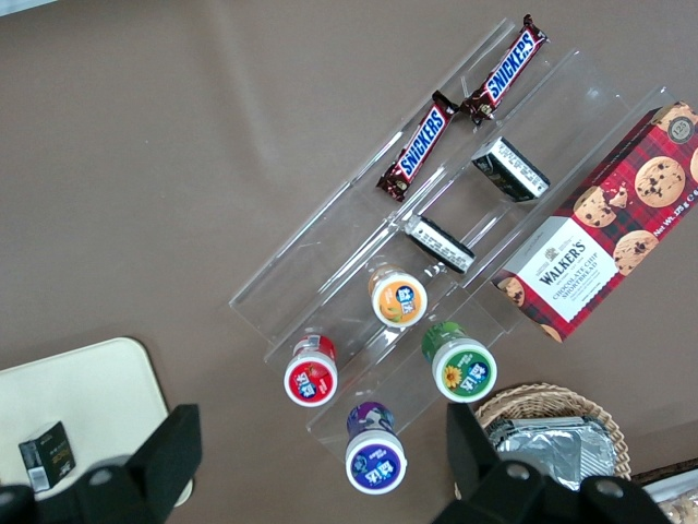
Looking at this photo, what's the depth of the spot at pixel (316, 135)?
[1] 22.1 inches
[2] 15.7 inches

1

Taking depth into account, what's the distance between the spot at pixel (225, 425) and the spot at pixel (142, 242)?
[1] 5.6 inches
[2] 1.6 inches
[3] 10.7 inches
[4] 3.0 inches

3

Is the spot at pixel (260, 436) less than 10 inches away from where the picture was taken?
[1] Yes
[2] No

2

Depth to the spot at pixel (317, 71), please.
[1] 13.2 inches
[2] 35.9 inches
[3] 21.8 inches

3

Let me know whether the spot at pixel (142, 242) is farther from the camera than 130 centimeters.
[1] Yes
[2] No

2

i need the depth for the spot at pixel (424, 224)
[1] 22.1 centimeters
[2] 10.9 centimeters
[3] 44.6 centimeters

3

